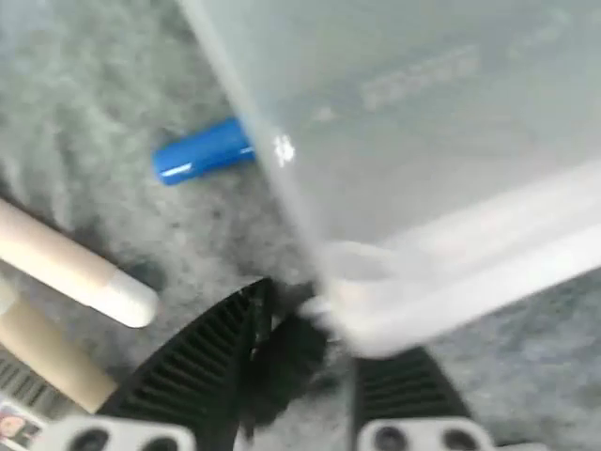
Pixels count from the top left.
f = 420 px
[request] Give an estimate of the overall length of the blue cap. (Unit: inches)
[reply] 1.0 inches
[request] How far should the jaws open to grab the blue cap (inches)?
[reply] 0.4 inches
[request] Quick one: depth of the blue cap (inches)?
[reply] 4.4 inches
